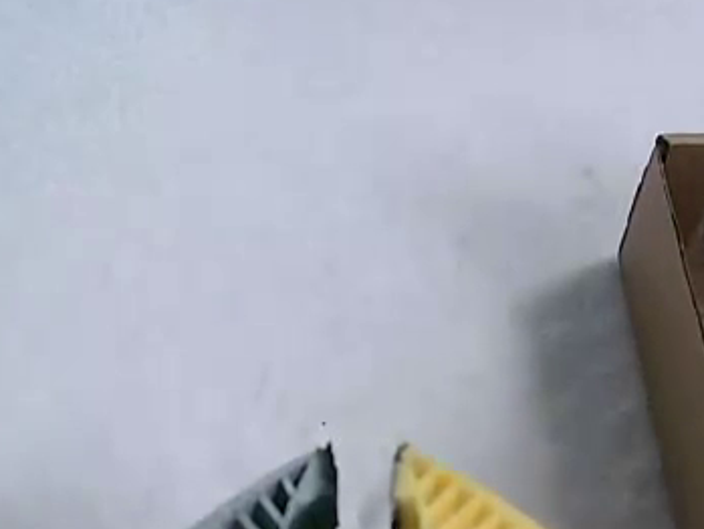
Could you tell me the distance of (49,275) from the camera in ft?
0.956

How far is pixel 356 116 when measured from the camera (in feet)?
1.109

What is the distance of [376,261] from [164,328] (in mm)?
70

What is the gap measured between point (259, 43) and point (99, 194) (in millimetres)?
94

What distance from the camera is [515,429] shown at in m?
0.257

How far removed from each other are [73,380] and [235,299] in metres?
0.053

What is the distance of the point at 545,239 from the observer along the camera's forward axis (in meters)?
0.302

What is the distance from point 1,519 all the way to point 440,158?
182 mm

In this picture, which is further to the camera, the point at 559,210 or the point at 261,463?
the point at 559,210

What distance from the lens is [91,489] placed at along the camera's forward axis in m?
0.246

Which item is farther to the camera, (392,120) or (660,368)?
(392,120)

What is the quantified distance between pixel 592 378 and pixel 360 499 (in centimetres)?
7.9

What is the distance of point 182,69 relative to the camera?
13.89 inches

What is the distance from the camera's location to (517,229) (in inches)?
11.99

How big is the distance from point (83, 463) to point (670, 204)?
175 mm

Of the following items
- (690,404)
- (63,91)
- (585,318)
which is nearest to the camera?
(690,404)

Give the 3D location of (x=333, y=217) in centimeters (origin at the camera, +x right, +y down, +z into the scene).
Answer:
(-0.6, -1.6, 30.8)

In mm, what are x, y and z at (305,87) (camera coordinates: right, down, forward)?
(-17, -67, 348)

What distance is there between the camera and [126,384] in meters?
0.267

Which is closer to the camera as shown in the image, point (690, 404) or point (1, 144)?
point (690, 404)

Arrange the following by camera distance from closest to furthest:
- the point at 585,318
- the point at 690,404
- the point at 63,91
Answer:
the point at 690,404, the point at 585,318, the point at 63,91

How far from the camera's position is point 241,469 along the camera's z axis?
0.249m

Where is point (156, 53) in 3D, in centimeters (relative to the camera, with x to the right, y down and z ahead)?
(-7.5, -8.1, 35.8)
